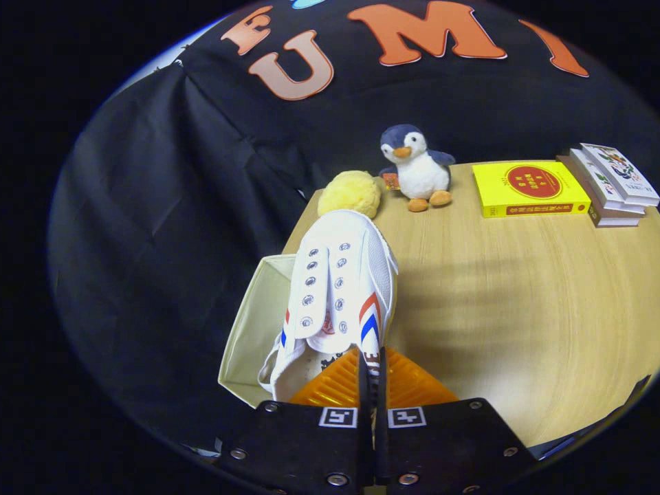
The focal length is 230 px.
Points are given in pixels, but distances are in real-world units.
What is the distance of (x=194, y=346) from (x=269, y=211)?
2.579 feet

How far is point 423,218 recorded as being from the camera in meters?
0.48

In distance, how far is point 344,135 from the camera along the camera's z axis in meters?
0.74

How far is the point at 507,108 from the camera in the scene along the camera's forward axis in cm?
36.1

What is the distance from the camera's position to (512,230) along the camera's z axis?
336 mm

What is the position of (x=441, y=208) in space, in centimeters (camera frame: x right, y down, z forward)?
(25.3, -10.7, 47.1)

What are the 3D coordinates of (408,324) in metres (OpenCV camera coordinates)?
(0.129, 0.152, 0.347)

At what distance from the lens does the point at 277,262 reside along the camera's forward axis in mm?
382

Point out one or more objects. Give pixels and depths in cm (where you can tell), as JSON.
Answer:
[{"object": "yellow fluffy ball", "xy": [349, 192], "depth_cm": 51.2}, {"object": "yellow book", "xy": [530, 189], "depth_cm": 32.5}, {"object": "open cream fabric storage box", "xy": [251, 323], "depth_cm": 33.5}, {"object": "white canvas shoe", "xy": [337, 289]}, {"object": "wooden table", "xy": [530, 309], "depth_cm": 23.5}, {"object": "plush penguin", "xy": [416, 168], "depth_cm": 44.4}]

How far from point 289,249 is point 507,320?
0.58 meters

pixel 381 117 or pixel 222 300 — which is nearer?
pixel 381 117

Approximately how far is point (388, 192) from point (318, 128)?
430mm

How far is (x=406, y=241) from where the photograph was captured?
1.523 ft

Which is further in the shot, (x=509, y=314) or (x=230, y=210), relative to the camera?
(x=230, y=210)

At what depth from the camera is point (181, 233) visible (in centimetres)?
73.8

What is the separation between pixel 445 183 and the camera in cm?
44.8

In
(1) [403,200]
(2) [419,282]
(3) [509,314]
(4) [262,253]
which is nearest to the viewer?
(3) [509,314]

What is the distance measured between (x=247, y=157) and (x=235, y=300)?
72.1 centimetres
